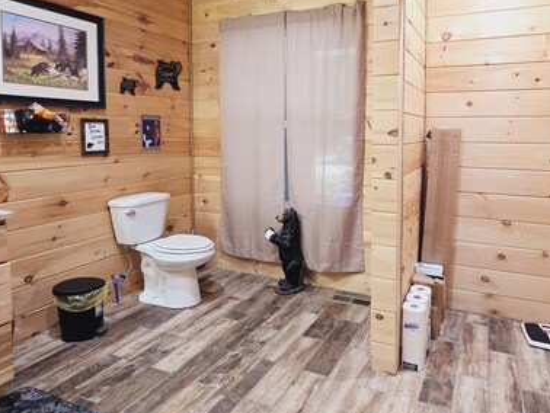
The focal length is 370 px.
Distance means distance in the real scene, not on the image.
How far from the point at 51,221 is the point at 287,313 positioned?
5.30 ft

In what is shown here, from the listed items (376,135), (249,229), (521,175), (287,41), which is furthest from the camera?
(249,229)

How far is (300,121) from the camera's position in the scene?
286 cm

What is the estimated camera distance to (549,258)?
2.17 meters

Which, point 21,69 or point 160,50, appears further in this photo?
point 160,50

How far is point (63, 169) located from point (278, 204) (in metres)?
1.47

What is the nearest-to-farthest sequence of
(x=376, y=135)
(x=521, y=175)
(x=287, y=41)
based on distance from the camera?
(x=376, y=135) → (x=521, y=175) → (x=287, y=41)

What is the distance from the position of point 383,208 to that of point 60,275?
2.12 metres

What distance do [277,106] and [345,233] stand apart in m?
1.14

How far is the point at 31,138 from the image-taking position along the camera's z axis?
2.47 m

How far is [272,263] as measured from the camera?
10.9 ft

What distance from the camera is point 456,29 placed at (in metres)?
2.20

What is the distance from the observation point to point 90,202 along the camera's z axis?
283cm

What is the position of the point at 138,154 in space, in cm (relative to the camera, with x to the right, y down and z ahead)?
(-102, -43, 309)

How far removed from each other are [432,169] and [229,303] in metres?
1.75

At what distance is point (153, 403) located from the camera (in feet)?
6.48

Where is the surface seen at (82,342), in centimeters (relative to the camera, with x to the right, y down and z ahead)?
(-109, 76, 255)

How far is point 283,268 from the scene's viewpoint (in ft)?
10.2

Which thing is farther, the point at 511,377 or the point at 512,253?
the point at 512,253

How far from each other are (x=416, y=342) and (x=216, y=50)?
2730mm

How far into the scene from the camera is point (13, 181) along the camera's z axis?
7.98ft

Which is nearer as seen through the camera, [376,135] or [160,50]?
[376,135]

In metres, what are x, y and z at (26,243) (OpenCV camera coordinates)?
(-1.42, 0.18, 2.53)
